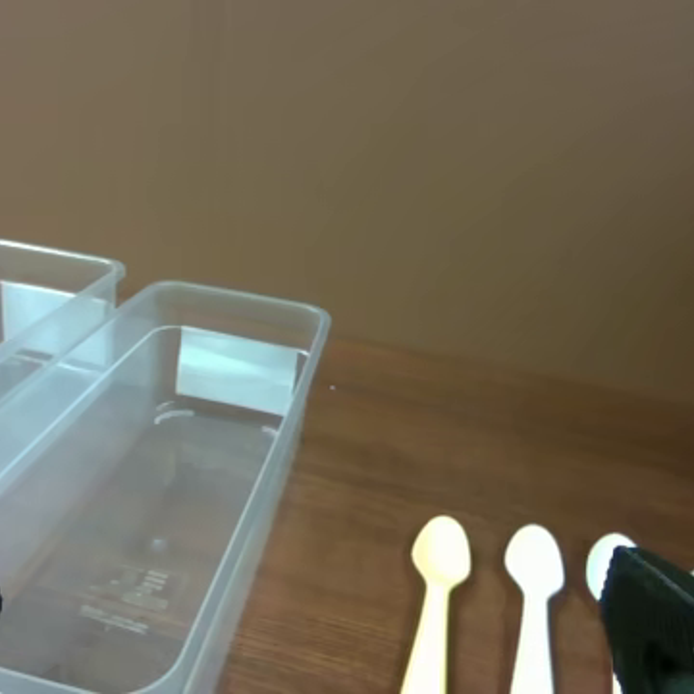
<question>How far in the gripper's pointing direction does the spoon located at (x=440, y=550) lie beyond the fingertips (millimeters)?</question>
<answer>205</answer>
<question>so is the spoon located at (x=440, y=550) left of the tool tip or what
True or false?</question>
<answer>false</answer>
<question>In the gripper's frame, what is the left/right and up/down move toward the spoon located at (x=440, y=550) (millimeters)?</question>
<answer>right by 80, then down by 184</answer>
